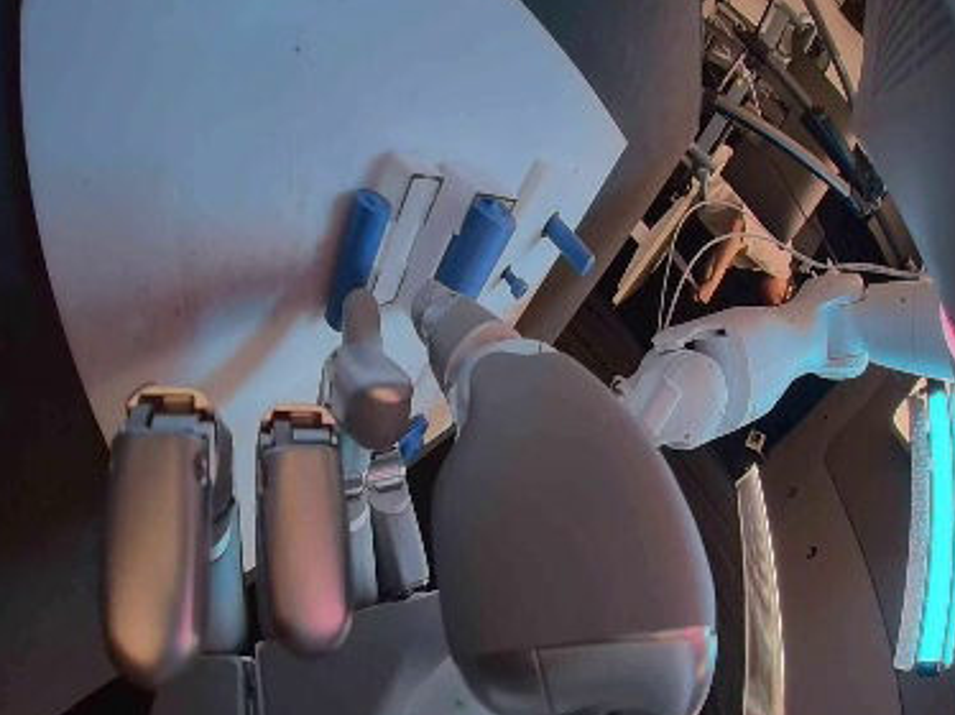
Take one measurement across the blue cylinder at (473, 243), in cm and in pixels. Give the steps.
Real size ≈ 2.1 cm
Endpoints: (457, 235), (498, 257)
Size in the image = sqrt((498 - 457)^2 + (257 - 235)^2) = 47 px
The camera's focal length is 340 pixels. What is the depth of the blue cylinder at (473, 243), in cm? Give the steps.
Distance = focal length * real size / size in the image = 340 * 2.1 / 47 = 15.2 cm
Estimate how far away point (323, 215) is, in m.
0.111
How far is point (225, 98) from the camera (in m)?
0.064
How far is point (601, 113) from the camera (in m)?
0.196
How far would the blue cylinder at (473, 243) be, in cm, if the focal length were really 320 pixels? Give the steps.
Distance = focal length * real size / size in the image = 320 * 2.1 / 47 = 14.3 cm
